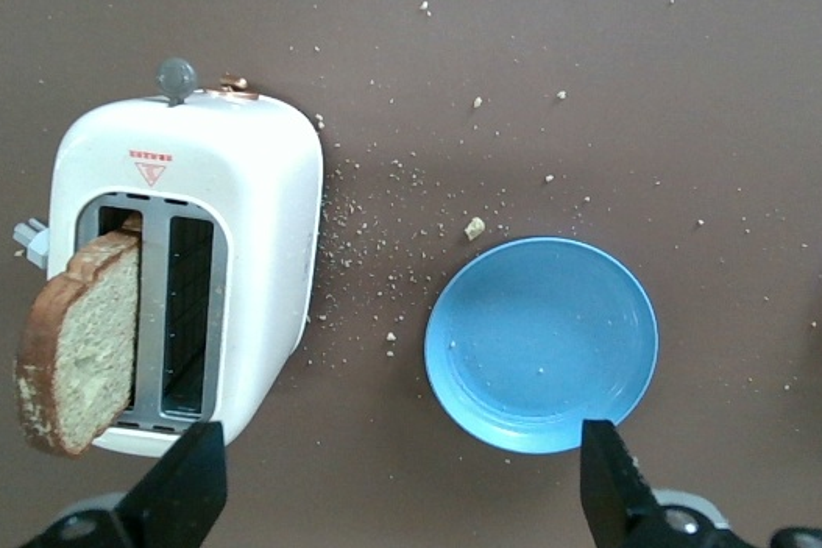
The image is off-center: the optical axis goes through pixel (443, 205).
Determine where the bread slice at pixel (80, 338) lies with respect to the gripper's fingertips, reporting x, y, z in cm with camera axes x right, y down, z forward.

(-17.5, 0.6, 14.2)

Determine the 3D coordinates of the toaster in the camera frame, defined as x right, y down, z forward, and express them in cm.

(-12.6, -2.1, 33.6)

